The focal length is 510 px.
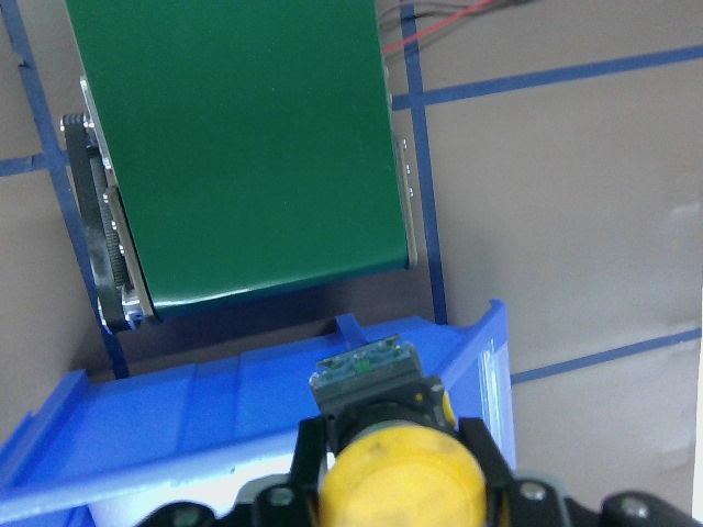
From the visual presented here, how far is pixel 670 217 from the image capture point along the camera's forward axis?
0.399 m

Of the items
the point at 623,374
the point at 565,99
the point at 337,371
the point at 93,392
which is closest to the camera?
the point at 337,371

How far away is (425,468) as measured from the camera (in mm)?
123

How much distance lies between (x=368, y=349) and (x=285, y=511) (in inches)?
3.28

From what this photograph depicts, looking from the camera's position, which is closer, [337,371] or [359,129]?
[337,371]

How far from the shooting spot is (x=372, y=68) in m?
0.272

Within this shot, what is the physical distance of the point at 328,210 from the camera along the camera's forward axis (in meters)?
0.290

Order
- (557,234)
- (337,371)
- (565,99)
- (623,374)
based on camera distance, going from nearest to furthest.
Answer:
(337,371), (565,99), (557,234), (623,374)

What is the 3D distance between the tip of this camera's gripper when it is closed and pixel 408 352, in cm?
3.1

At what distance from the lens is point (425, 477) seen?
123 mm

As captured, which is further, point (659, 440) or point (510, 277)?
point (659, 440)

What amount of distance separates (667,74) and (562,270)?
0.160 metres

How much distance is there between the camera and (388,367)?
6.64 inches

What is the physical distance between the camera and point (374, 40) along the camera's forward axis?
26.7 cm

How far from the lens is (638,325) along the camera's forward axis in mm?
419

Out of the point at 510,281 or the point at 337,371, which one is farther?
the point at 510,281

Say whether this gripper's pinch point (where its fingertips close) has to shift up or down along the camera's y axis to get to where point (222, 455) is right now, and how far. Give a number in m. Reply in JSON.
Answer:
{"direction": "down", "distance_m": 0.033}

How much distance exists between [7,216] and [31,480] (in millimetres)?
160

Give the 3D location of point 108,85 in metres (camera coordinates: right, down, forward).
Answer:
(-0.121, -0.088, 0.251)

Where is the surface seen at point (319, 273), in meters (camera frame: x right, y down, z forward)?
(-0.020, 0.006, 0.297)

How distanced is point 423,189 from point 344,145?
0.313 ft

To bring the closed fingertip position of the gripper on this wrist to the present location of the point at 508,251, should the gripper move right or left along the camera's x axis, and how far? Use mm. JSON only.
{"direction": "right", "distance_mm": 103}

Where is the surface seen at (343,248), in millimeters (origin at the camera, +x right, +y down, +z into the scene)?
(-6, -9, 297)

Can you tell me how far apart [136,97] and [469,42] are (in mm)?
214

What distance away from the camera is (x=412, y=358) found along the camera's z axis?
17.2 cm

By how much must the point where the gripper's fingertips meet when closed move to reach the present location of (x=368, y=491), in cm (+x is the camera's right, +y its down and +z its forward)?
(-0.8, -0.3, -3.9)

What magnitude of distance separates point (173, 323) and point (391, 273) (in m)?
0.156
